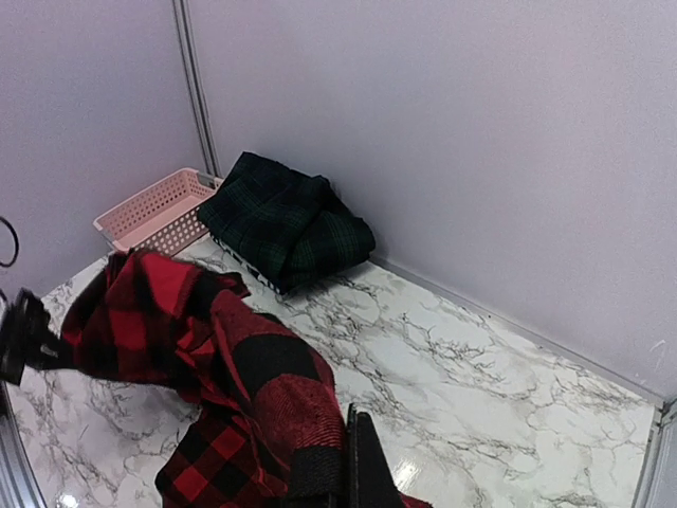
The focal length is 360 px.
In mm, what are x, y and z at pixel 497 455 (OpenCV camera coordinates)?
(217, 264, 387)

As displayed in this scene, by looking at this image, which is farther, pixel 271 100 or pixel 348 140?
pixel 271 100

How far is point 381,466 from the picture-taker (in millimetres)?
68

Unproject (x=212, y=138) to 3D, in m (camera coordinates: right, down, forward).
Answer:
(-0.321, -0.307, 0.928)

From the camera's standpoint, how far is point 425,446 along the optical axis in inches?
16.25

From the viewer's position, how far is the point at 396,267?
0.684 m

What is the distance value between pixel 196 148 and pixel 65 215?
0.406 m

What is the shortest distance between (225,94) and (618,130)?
30.71 inches

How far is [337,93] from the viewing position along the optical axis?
0.576 m

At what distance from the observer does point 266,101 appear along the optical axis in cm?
70.2

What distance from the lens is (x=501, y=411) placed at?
437 millimetres

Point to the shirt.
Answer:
(222, 349)

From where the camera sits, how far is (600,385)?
43.5 cm

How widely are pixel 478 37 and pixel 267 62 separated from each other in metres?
0.419

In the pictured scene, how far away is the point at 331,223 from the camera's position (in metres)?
0.627

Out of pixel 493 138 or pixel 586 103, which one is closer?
pixel 586 103

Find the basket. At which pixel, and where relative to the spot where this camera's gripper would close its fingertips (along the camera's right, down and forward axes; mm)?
(159,206), offset (-450, -168, 791)

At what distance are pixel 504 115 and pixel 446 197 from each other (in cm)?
16.4

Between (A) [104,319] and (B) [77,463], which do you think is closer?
(A) [104,319]
